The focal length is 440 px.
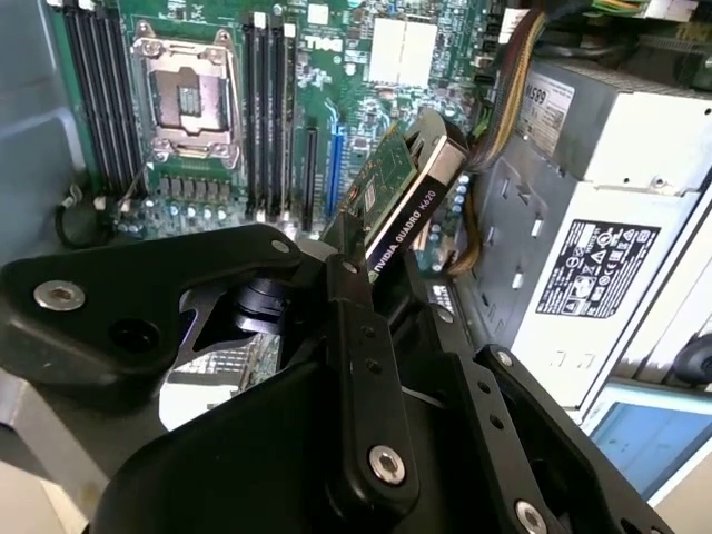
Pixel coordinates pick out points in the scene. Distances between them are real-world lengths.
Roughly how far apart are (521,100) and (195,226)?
284mm

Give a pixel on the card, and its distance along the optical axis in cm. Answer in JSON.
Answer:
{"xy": [405, 189], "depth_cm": 13.0}

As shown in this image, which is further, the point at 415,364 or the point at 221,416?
the point at 415,364

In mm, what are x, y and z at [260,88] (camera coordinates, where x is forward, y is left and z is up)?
(331, 71, 134)

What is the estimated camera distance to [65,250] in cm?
35.0

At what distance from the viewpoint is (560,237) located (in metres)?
0.24

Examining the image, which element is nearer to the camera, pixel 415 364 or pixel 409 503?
pixel 409 503

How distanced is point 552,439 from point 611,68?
0.26 metres

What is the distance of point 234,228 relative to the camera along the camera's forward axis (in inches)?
4.21

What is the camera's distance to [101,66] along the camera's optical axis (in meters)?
0.32

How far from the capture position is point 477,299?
353mm

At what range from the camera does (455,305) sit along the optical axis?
391mm

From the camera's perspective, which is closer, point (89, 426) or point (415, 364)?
point (89, 426)

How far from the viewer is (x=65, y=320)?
0.204ft

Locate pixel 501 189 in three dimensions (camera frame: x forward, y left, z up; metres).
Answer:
(0.325, -0.108, 0.057)

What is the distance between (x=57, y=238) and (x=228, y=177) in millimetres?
140

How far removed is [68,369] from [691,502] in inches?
35.35

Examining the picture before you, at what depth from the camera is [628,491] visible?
0.08 meters
